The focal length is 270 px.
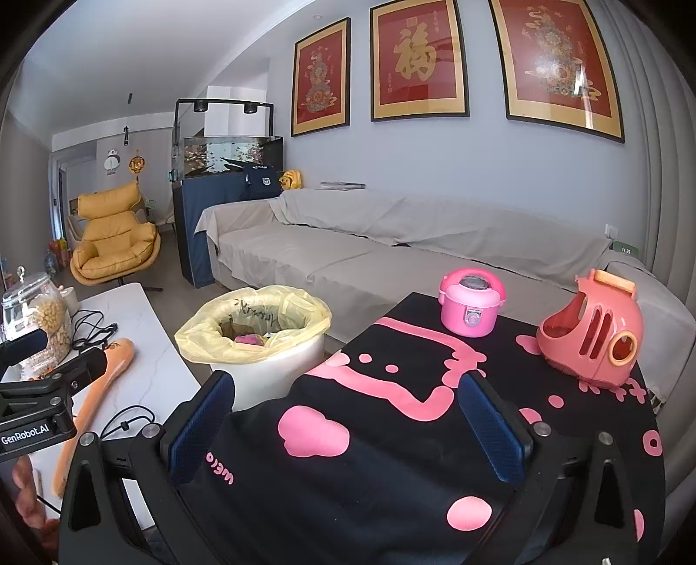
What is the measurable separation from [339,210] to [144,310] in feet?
4.238

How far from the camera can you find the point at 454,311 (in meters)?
0.443

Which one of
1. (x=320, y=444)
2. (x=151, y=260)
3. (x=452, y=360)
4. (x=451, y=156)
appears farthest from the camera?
(x=151, y=260)

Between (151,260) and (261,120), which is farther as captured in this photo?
(261,120)

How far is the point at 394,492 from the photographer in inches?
7.91

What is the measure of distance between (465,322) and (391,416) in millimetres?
222

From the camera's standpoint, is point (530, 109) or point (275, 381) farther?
point (530, 109)

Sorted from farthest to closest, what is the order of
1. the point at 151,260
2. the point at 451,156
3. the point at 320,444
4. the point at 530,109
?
the point at 151,260, the point at 451,156, the point at 530,109, the point at 320,444

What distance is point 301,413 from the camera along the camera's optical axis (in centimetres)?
29.6

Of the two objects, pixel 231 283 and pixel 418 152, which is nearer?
pixel 418 152

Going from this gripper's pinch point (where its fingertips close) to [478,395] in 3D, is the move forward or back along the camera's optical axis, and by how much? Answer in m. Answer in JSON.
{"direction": "back", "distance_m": 0.044}

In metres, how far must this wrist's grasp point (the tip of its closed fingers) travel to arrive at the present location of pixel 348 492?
0.168

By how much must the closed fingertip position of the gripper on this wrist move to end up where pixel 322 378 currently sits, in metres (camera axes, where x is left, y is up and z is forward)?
(0.034, -0.081, 0.233)

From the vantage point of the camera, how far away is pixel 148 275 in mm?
2197

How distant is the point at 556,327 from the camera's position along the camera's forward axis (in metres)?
0.404

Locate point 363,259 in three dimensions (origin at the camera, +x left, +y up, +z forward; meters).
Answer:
(-0.074, 0.157, 1.179)

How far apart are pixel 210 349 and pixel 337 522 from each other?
31.0 centimetres

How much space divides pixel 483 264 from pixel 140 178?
567.5 cm

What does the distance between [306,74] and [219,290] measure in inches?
78.94

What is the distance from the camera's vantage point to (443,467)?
0.735 feet

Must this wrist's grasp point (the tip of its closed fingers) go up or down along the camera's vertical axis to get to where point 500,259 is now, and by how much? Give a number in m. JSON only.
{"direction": "up", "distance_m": 0.200}

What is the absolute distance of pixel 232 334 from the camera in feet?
1.695

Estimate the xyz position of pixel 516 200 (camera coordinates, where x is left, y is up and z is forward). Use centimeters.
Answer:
(-88.6, 49.3, 112.8)

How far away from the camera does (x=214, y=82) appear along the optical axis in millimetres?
2404

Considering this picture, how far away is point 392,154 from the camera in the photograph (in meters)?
1.553

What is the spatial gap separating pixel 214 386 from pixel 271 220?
2.073 meters

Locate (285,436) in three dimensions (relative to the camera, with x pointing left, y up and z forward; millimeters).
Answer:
(70, -162, 272)
